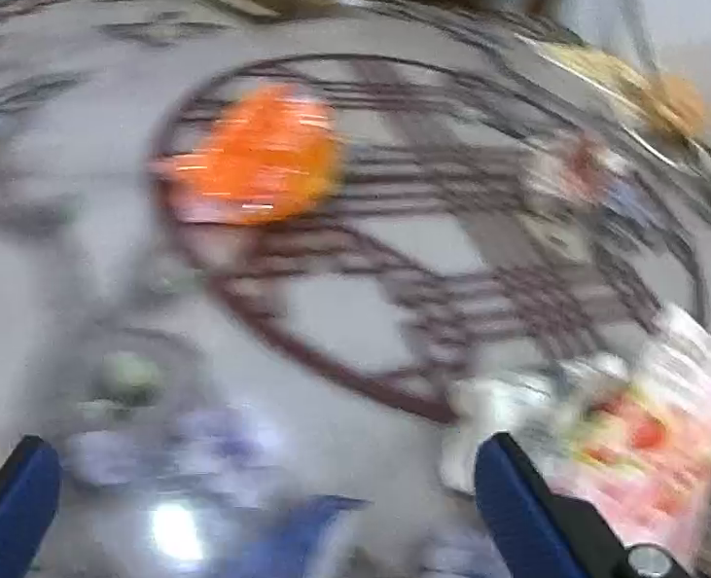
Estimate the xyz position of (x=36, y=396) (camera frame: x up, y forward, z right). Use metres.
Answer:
(-0.050, 0.241, -0.143)

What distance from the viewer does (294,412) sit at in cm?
26.9

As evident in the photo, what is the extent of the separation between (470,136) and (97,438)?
390 mm

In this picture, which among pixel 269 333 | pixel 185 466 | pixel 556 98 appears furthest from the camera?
pixel 556 98

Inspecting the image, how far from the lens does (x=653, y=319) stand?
0.378 metres

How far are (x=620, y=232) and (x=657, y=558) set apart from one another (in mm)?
414

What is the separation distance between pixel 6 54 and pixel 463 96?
442 mm

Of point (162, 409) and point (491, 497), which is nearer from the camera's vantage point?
point (491, 497)

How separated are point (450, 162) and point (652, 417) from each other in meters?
0.273

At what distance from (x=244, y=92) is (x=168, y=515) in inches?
14.22

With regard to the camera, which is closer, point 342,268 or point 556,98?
point 342,268

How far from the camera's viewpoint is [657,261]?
43.1cm

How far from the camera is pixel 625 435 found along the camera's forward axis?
0.240 meters

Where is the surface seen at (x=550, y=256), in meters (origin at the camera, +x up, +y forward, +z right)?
(0.022, 0.399, 0.135)

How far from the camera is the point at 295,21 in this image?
61.9cm

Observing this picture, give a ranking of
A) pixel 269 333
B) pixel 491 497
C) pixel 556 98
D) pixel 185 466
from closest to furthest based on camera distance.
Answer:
1. pixel 491 497
2. pixel 185 466
3. pixel 269 333
4. pixel 556 98

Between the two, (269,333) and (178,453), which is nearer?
(178,453)

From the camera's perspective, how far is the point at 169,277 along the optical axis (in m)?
0.311

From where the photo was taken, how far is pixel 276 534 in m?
0.226

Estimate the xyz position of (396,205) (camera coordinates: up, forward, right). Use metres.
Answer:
(0.056, 0.402, 0.028)

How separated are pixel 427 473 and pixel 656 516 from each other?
0.106 metres

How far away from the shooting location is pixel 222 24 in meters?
0.579

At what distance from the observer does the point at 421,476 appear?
0.260 metres
